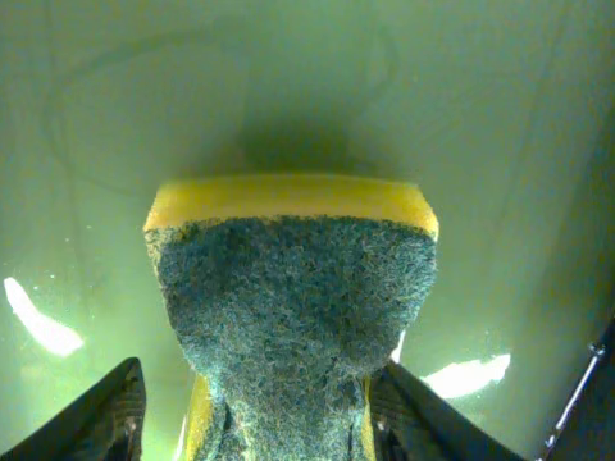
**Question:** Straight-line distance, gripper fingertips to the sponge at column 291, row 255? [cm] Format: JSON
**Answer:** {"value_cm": 3.6}

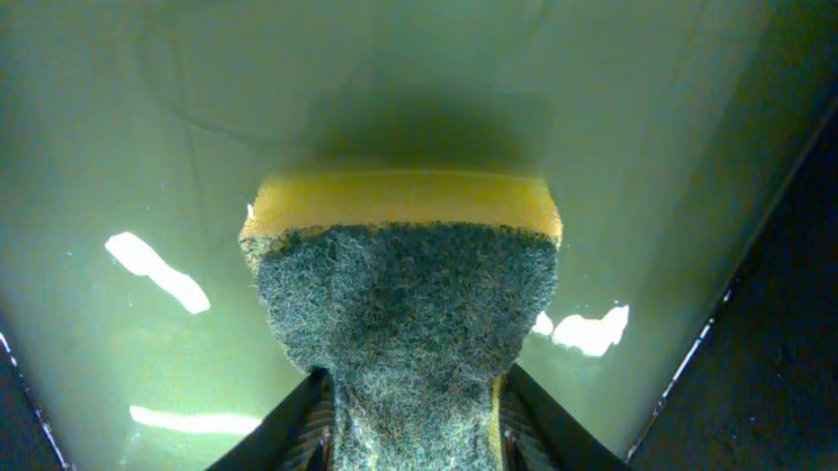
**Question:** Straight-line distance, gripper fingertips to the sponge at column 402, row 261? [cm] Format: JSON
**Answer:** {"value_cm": 3.9}

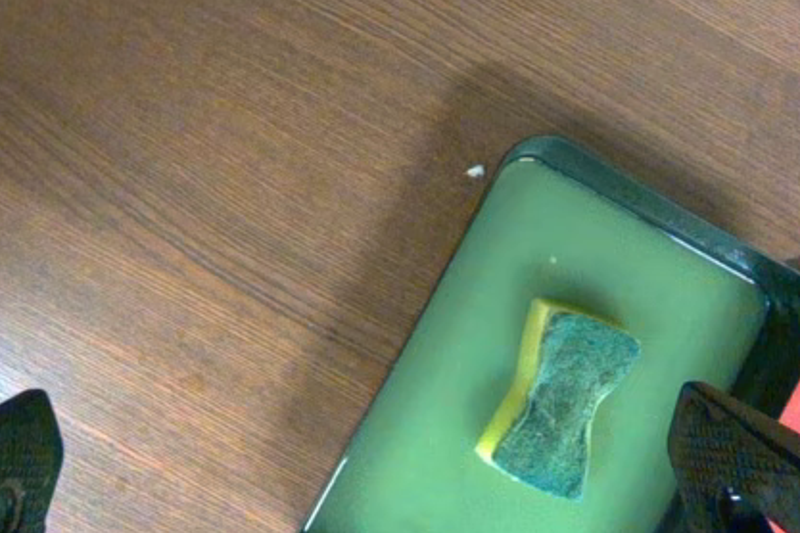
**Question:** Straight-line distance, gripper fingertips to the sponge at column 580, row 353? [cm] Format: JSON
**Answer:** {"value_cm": 25.8}

